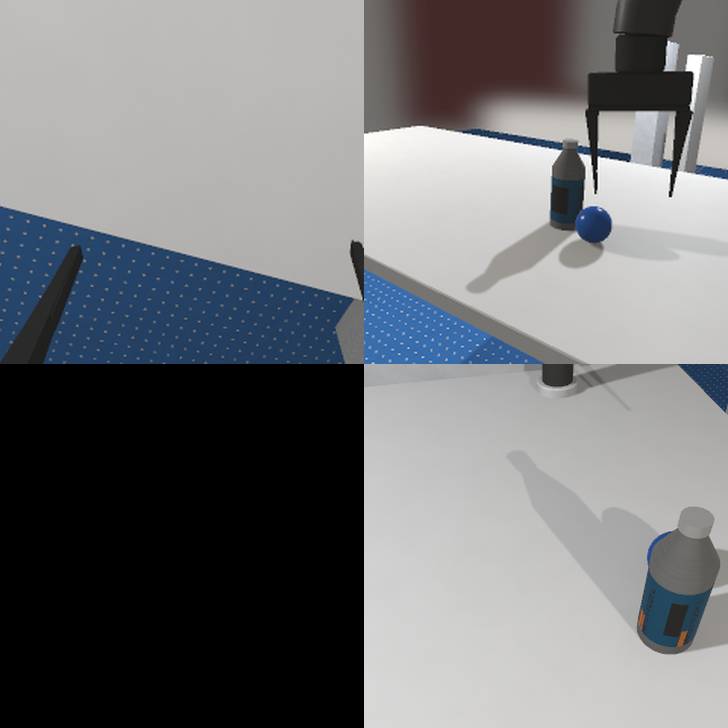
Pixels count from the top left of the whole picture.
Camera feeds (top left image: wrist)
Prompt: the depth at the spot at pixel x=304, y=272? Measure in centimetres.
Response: 38.7 centimetres

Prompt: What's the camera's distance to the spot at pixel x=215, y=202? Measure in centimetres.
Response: 35.3 centimetres

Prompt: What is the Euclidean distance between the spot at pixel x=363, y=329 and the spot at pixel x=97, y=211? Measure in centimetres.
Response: 140.3 centimetres

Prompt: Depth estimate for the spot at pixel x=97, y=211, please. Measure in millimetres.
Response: 361 millimetres

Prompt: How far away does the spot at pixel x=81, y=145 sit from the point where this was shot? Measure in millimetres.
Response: 332 millimetres

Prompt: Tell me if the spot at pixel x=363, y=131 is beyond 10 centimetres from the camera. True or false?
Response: true

